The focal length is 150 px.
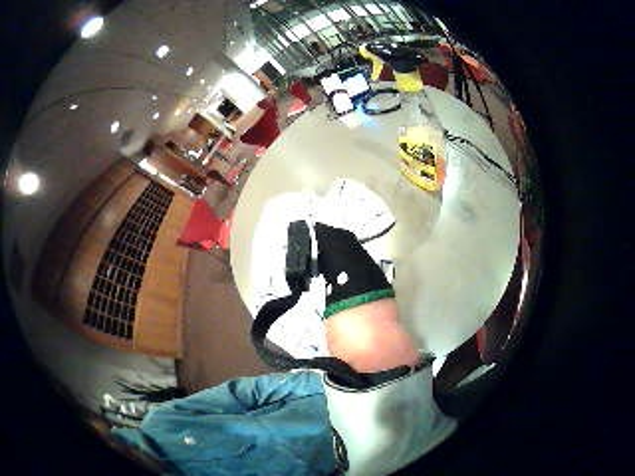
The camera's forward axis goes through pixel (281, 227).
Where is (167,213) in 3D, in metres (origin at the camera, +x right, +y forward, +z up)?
(-2.751, 3.162, 0.345)

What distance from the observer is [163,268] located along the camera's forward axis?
2384mm

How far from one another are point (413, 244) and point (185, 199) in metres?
4.79

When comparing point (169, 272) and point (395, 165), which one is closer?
point (395, 165)

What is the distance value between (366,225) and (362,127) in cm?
31.7

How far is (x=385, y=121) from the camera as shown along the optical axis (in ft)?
1.01

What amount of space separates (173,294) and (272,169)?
292.9cm

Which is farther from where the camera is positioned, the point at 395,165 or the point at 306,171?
the point at 306,171

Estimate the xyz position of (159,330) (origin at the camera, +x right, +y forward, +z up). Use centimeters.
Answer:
(-191.8, 168.4, -162.4)

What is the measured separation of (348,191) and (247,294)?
33.1cm

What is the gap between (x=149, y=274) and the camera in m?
2.11

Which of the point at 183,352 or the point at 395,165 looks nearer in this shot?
the point at 395,165

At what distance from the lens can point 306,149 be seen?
47.9cm

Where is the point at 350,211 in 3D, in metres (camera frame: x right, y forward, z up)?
(0.126, 0.268, 0.030)

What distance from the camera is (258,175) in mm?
613

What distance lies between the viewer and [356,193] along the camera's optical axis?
27.4cm

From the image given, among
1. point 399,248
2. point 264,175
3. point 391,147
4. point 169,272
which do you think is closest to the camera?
point 399,248

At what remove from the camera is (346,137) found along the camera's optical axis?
380mm

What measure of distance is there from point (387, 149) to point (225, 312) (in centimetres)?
198.6

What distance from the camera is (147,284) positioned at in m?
1.98

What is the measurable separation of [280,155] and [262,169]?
0.314 ft

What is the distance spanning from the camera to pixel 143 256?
7.212ft

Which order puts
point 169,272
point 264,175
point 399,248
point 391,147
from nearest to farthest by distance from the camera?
1. point 399,248
2. point 391,147
3. point 264,175
4. point 169,272
